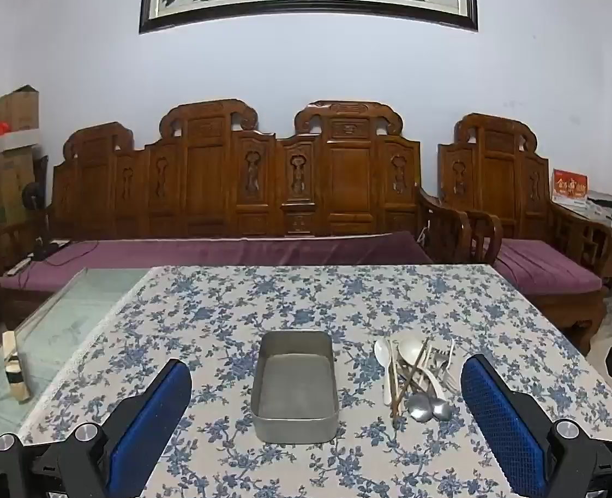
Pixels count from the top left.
Give the depth of the spot at pixel (x=372, y=317) relative to the camera. Answer in m.
roughly 0.72 meters

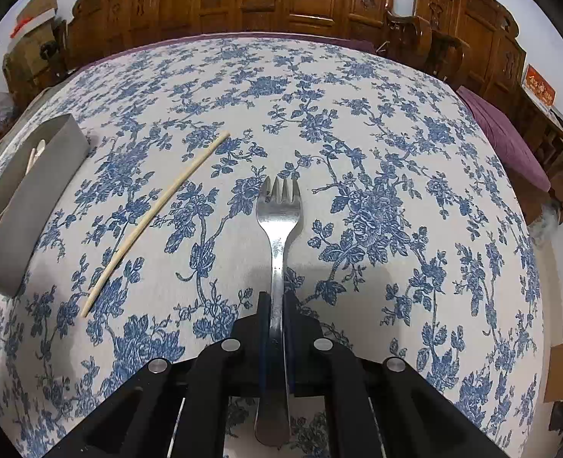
Give the depth of the spot at pixel (x=206, y=344) relative to the camera. Answer in m.
roughly 0.12 meters

